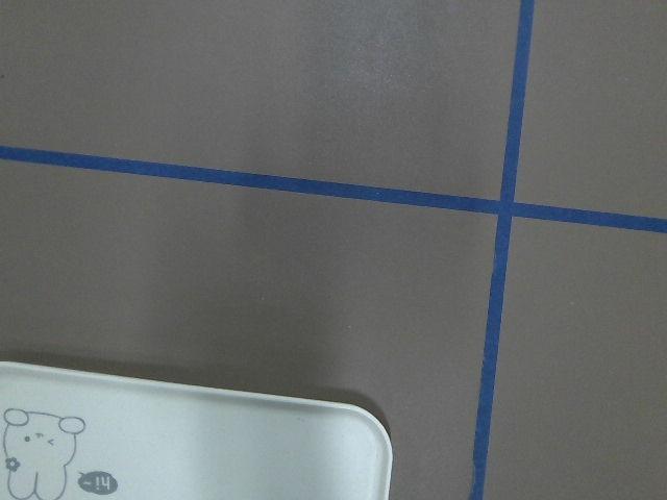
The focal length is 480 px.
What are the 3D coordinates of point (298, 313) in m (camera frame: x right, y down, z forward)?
(-0.025, 0.047, 0.348)

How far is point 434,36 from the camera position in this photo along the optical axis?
352mm

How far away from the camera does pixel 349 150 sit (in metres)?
0.350

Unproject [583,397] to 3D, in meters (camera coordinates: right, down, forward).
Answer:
(0.177, 0.106, 0.341)

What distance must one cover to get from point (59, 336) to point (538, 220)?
357mm

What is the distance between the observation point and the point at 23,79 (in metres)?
0.358

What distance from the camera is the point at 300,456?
342 mm

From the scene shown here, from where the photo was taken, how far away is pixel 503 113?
0.348m

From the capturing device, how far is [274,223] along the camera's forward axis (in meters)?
0.350

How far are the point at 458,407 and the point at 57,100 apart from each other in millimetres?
370

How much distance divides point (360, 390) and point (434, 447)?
6.6 centimetres

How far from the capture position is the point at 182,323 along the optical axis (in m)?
0.349

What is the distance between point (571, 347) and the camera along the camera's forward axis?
342mm

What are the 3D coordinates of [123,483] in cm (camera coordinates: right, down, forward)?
(-15.1, 16.9, 34.4)

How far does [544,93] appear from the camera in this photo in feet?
1.142

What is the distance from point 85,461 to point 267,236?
208 millimetres

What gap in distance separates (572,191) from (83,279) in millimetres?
361

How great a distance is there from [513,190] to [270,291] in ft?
0.623
